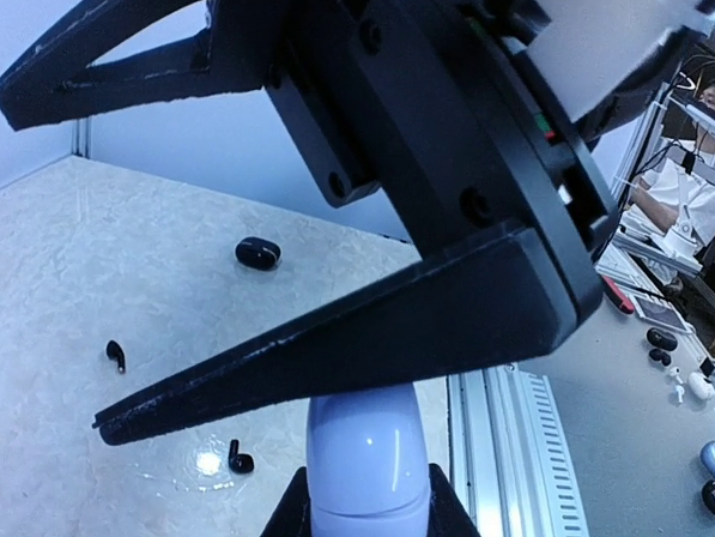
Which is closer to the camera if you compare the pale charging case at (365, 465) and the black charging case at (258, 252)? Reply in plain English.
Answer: Between the black charging case at (258, 252) and the pale charging case at (365, 465), the nearer to the camera turns out to be the pale charging case.
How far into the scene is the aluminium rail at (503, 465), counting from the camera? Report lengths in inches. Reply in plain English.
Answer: The camera sees the aluminium rail at (503, 465) at a depth of 13.0 in.
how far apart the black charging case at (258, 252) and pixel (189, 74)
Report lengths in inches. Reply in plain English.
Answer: The distance separating the black charging case at (258, 252) and pixel (189, 74) is roughly 16.3 in.
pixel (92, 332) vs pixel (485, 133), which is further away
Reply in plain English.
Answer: Comparing how far pixel (92, 332) and pixel (485, 133) are from the camera, the farther is pixel (92, 332).
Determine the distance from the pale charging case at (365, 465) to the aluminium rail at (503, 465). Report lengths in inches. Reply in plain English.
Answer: Between the pale charging case at (365, 465) and the aluminium rail at (503, 465), the distance is 12.9 in.
